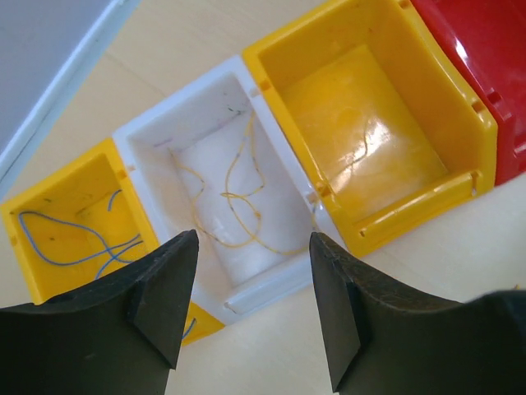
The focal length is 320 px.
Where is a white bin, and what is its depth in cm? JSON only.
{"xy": [186, 139], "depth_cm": 30.6}
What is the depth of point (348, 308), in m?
0.082
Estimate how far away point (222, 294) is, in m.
0.269
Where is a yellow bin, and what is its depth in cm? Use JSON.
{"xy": [391, 136], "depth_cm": 28.8}
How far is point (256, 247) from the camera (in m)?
0.303
